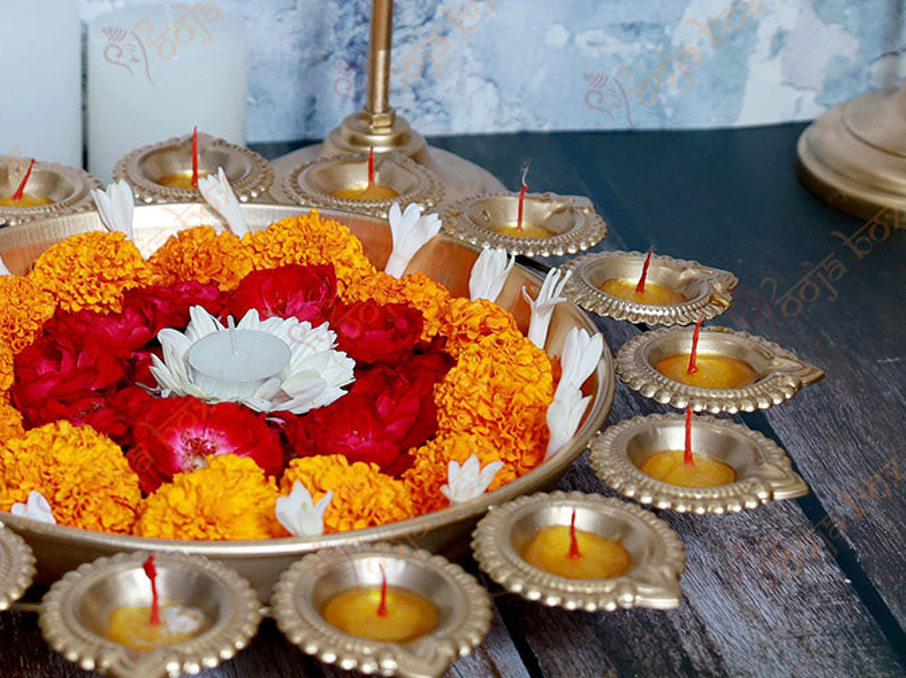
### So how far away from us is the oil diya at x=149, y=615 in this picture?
Roughly 747 millimetres

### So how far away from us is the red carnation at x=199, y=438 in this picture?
Roughly 820 millimetres

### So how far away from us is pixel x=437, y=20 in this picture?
Roughly 1299 millimetres

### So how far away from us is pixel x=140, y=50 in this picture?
Roughly 1216 millimetres

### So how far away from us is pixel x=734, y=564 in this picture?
Roughly 857 millimetres

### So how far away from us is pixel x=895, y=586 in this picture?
Roughly 862 millimetres

